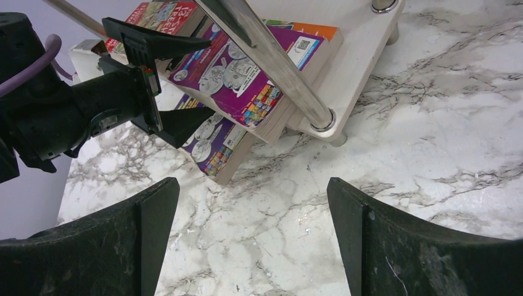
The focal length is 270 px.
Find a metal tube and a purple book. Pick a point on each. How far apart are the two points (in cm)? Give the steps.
Metal tube: at (231, 13), depth ≈ 16.4 cm
Purple book: at (218, 72), depth ≈ 34.7 cm
Offset across the image ≈ 4.2 cm
Depth offset = 34.7 - 16.4 = 18.3 cm
Straight-line distance = √(offset across the image² + depth offset²) = √(4.2² + 18.3²) = 18.8 cm
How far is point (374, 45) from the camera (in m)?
0.31
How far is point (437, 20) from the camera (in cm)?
34.3
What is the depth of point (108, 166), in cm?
64.4
